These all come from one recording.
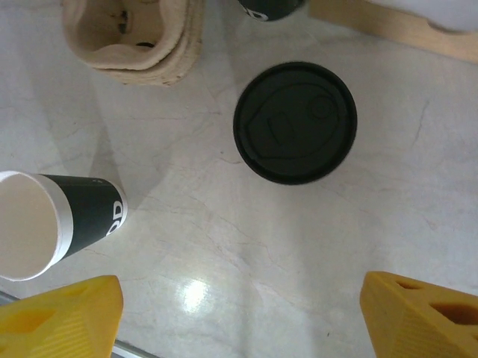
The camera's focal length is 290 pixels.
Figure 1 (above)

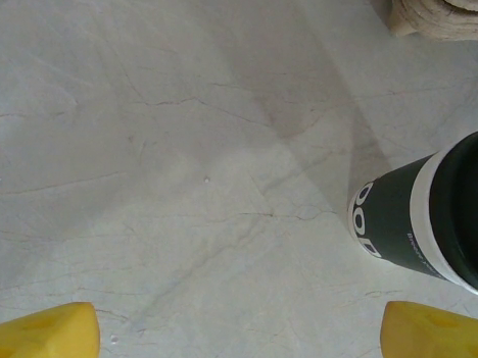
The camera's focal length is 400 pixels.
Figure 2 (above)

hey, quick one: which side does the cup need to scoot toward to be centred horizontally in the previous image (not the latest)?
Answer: Right.
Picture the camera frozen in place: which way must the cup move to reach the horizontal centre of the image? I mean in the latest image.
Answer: Left.
